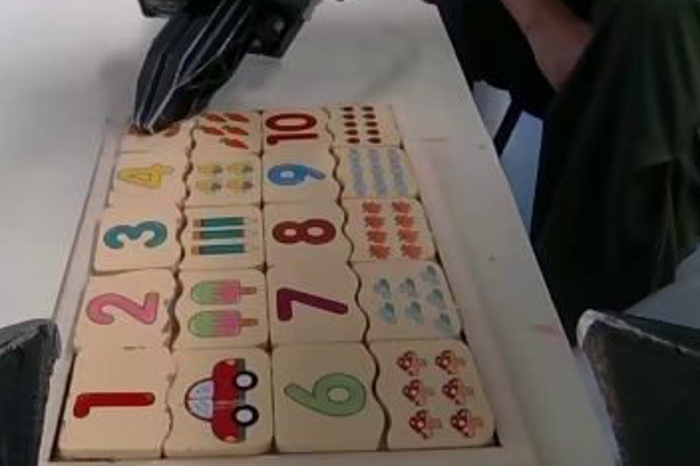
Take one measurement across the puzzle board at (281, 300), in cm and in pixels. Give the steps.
True size ≈ 13.4 cm
Endpoints: (58, 308), (475, 294)
Size in pixels = √((475 − 58)² + (308 − 294)²) = 417 px
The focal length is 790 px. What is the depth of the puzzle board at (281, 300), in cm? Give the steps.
Depth = focal length × true size ÷ size in pixels = 790 × 13.4 ÷ 417 = 25.4 cm
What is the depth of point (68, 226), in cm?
29.0
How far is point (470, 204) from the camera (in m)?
0.294
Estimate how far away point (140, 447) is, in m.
0.206
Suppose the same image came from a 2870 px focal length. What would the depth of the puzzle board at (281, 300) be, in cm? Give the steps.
Depth = focal length × true size ÷ size in pixels = 2870 × 13.4 ÷ 417 = 92.2 cm
